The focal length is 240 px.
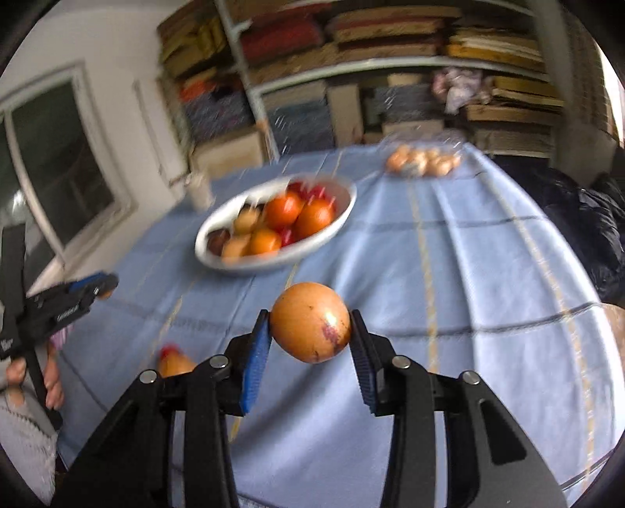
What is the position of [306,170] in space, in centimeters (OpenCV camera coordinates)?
(-0.6, -21.6, 57.2)

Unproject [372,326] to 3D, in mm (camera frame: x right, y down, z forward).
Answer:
(56, 61, 201)

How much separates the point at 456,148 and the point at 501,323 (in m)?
0.314

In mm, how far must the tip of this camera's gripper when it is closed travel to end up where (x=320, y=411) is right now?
79

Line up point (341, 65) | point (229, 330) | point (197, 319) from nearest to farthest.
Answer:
point (229, 330) → point (197, 319) → point (341, 65)

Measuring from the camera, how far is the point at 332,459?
0.122 metres

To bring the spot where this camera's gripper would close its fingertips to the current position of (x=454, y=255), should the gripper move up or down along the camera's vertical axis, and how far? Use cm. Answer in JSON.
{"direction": "up", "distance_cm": 3.9}

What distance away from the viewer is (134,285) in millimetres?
372

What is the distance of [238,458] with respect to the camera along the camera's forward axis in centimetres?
13.2

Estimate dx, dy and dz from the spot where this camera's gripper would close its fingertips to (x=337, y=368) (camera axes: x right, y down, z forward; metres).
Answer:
(0.021, 0.051, 0.046)

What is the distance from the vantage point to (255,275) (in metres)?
0.304

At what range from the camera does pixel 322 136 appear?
130.1cm

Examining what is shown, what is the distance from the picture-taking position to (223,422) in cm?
5.2

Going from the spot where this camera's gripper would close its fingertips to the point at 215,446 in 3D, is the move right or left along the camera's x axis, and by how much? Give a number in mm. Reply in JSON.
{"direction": "left", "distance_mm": 23}

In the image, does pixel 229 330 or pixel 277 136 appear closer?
pixel 229 330

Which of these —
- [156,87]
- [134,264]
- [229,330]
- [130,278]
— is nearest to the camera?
[229,330]

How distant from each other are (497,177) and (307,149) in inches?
47.98

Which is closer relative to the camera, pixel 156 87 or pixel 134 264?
pixel 134 264

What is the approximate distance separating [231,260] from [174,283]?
0.450ft

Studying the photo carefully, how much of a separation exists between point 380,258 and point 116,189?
1596mm

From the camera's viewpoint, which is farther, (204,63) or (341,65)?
(204,63)

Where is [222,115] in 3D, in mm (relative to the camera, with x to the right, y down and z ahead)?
(-592, -976, 1362)

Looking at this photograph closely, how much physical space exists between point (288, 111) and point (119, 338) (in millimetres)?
1398

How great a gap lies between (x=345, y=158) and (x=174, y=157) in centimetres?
141.3

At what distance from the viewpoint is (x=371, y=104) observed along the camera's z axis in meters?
1.175

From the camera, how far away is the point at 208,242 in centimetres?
35.0

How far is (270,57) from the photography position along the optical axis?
3.086ft
